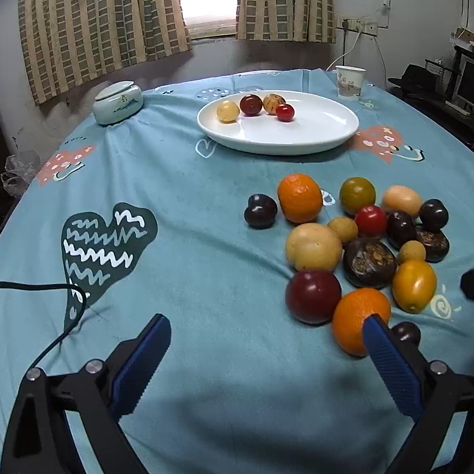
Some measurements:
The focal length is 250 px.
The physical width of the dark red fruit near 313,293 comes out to 3.7 centimetres.
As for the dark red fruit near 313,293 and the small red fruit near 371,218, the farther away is the small red fruit.
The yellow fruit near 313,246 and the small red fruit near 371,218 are 6.9 centimetres apart.
